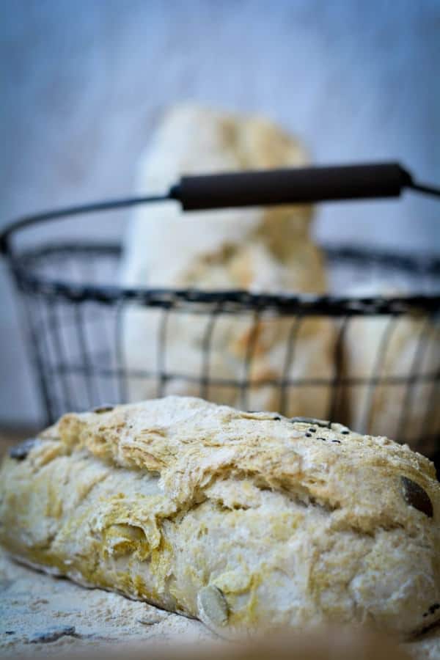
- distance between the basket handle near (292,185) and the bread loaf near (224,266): 10.9 centimetres.
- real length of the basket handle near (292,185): 8.9 centimetres.
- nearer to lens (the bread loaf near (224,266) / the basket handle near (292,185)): The basket handle.
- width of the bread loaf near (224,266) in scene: 9.3 centimetres.
